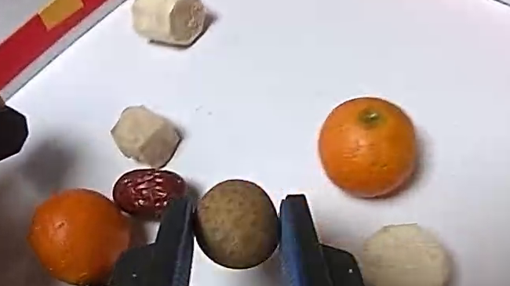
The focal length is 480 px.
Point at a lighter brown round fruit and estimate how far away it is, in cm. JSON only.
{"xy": [238, 222], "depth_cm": 11.1}
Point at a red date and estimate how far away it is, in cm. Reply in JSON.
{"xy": [148, 190], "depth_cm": 16.1}
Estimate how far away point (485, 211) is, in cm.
14.0
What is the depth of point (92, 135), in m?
0.21
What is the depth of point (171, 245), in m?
0.10
